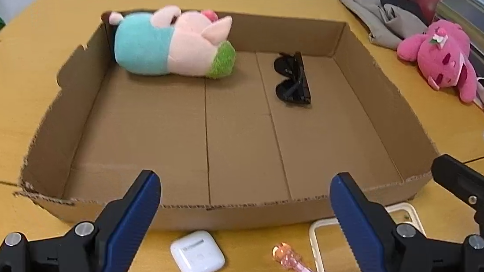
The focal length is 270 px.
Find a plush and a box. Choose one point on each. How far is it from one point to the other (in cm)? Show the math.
Plush: pixel (168, 41), depth: about 37.3 cm
Box: pixel (238, 158), depth: about 33.1 cm
Offset across the image: about 18.7 cm
Depth offset = 37.3 - 33.1 = 4.2 cm
Straight-line distance = sqrt(offset across the image^2 + depth offset^2) = sqrt(18.7^2 + 4.2^2) = 19.2 cm
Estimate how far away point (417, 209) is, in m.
0.294
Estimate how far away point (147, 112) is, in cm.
36.7
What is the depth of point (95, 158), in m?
0.296
